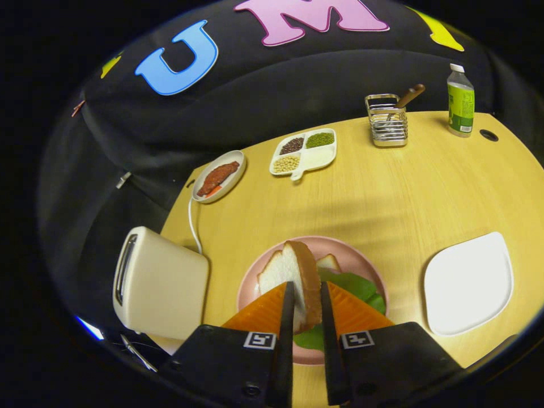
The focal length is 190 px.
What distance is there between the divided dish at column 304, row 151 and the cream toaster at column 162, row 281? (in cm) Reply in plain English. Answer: It's about 42.2 centimeters.
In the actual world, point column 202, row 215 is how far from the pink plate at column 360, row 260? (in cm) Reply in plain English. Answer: Approximately 43.4 centimeters.
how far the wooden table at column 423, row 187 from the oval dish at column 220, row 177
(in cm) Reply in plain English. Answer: I'd say 51.6 centimeters.
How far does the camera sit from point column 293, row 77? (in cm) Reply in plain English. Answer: Somewhere near 41.7 centimeters.
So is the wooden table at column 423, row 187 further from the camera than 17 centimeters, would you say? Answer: Yep.
